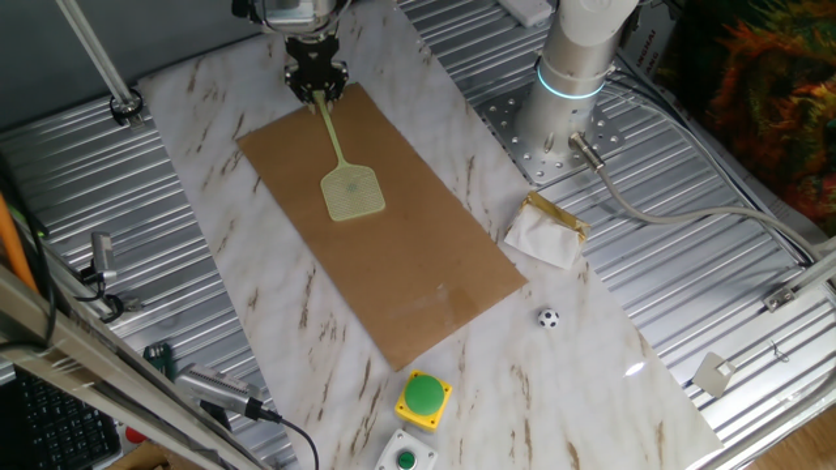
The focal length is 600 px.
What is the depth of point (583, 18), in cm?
93.4
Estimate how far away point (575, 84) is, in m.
1.06
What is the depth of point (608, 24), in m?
0.93
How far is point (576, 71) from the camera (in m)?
1.03
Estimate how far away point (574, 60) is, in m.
1.01
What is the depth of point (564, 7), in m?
0.93
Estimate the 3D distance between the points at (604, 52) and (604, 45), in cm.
2.1
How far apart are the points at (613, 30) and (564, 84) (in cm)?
13.6
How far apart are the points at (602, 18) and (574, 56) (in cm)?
9.4
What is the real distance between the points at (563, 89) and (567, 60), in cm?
6.6
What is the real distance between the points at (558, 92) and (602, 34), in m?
0.15
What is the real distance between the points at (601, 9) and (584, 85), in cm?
17.2
